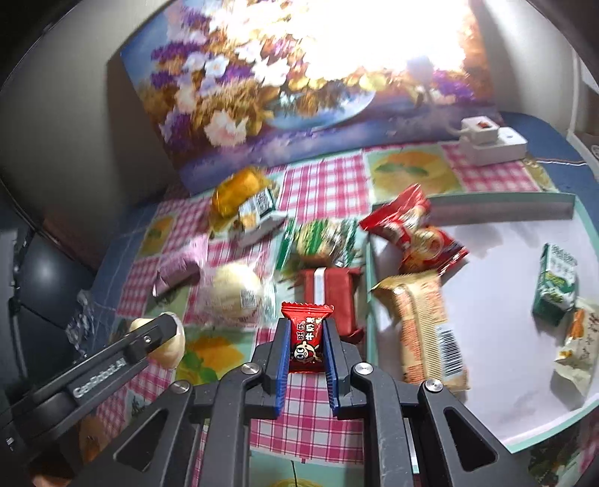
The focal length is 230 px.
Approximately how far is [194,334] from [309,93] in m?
0.364

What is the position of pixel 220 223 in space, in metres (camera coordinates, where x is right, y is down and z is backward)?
(-0.132, -0.063, -0.344)

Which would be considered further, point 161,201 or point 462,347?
point 161,201

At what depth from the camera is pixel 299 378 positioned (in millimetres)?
187

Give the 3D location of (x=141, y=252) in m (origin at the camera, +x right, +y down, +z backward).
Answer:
(-0.364, -0.025, -0.424)

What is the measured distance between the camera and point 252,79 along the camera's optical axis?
25.8 centimetres

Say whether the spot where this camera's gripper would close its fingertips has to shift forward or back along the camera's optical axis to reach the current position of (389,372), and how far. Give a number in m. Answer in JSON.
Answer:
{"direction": "forward", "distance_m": 0.030}

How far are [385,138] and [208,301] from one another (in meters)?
0.323

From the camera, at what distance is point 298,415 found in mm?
169

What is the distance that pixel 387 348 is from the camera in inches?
6.70

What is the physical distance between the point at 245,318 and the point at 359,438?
0.514ft

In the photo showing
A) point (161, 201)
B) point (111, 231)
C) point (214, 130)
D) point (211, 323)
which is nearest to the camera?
point (211, 323)

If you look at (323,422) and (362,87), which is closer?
(323,422)

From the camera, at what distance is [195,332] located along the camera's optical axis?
0.255 meters

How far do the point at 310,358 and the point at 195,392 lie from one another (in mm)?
59

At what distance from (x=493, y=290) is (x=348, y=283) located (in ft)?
0.452

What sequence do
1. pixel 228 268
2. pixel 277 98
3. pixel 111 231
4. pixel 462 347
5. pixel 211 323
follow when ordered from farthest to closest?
pixel 111 231 > pixel 277 98 > pixel 211 323 > pixel 228 268 > pixel 462 347

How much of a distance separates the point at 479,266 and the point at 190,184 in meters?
0.498

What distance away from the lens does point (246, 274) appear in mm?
226

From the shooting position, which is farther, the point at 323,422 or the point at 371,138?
the point at 371,138

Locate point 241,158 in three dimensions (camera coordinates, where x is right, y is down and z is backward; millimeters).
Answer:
(-108, -184, -362)

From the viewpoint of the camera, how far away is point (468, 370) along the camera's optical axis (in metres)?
0.133

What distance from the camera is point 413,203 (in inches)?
7.00

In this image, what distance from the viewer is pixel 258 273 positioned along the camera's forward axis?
261 mm

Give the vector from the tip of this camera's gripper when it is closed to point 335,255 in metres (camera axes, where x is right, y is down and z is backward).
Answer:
(0.030, -0.044, -0.090)

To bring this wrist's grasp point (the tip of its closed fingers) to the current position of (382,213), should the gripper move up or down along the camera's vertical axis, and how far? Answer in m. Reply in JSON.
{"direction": "up", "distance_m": 0.081}

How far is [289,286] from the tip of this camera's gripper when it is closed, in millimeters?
113
